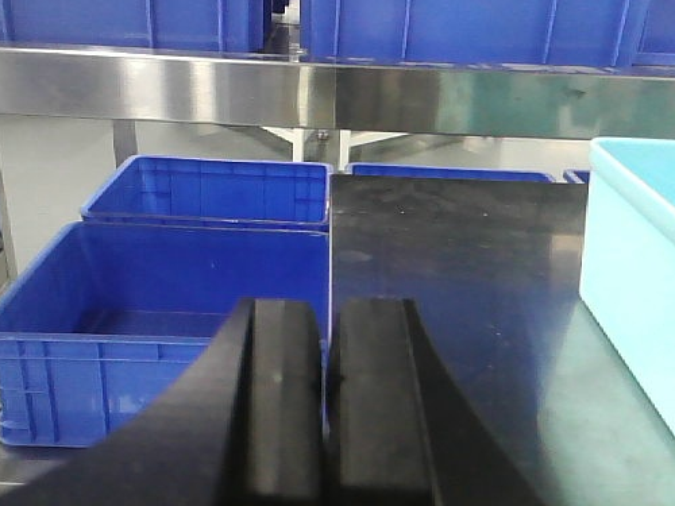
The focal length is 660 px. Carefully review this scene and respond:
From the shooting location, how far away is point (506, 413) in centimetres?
33.9

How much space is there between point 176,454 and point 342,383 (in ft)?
0.092

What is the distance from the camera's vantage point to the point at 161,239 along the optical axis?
99.1 centimetres

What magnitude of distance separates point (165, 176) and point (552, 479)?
38.21 inches

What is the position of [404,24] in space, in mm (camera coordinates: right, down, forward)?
(63, -215, 617)

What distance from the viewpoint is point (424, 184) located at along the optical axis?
2.039 feet

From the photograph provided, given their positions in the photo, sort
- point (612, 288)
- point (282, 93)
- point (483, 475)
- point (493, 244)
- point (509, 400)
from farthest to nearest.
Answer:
point (282, 93), point (493, 244), point (612, 288), point (509, 400), point (483, 475)

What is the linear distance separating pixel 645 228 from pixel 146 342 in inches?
23.64

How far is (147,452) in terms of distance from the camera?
0.245 ft

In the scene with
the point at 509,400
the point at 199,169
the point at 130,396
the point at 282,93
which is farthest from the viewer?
the point at 199,169

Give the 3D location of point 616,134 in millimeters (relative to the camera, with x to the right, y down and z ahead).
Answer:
(251, -108, 610)

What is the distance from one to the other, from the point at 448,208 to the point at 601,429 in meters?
0.273

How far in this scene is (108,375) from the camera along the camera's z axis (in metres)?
0.805

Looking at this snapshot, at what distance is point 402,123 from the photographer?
581mm

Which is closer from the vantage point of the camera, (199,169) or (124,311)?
(124,311)

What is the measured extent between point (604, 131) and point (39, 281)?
0.704m

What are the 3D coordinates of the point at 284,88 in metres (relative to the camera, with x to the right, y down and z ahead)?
(-0.046, -0.142, 0.561)

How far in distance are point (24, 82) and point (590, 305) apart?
18.74 inches

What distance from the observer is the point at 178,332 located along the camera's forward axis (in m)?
1.018

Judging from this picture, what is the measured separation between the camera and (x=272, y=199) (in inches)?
46.95

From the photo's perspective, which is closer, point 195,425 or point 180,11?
point 195,425

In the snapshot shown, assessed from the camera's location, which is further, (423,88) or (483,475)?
(423,88)

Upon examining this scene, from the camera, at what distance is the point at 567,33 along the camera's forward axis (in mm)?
632
